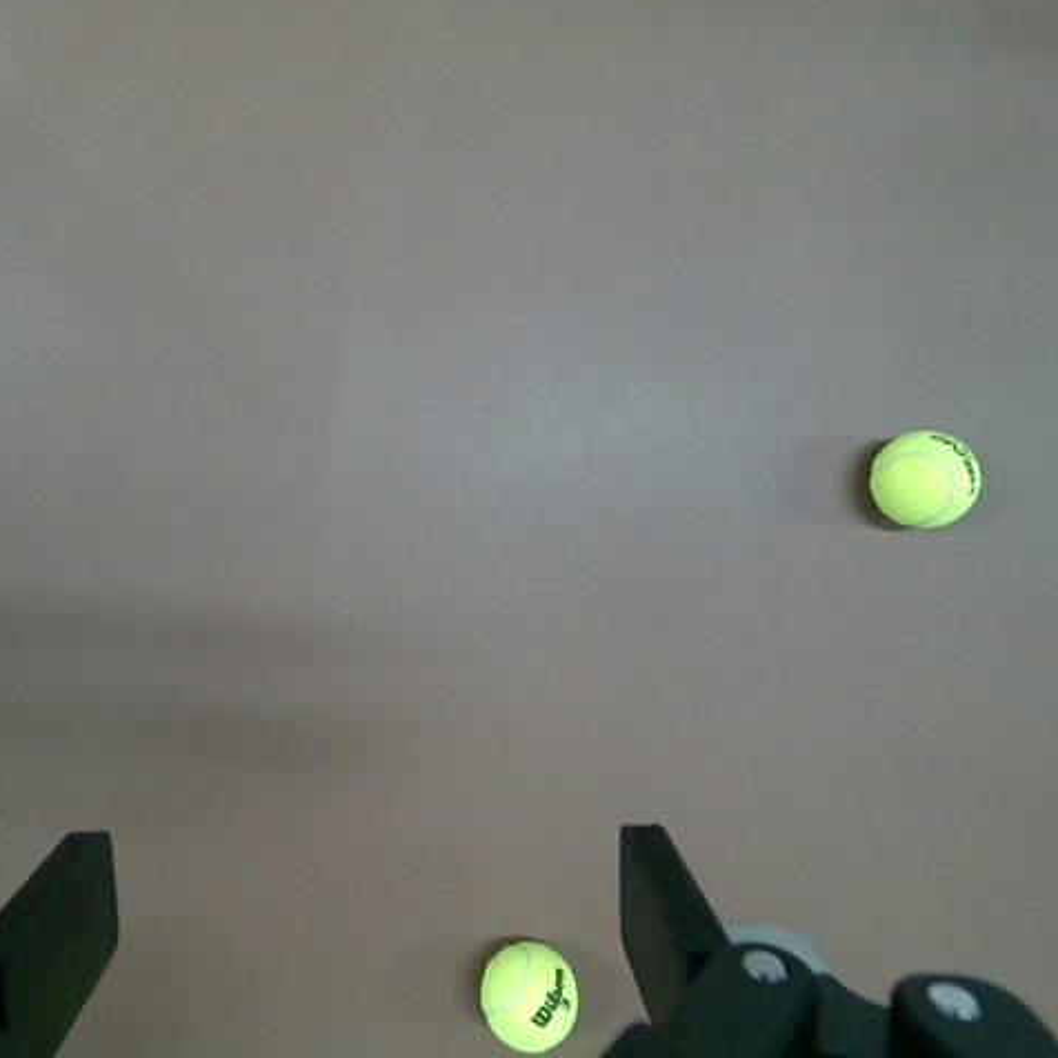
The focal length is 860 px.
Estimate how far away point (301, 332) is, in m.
0.62
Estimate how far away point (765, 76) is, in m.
0.61
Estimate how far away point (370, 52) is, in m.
0.61
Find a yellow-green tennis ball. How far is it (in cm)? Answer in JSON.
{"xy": [525, 990], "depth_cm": 57.8}
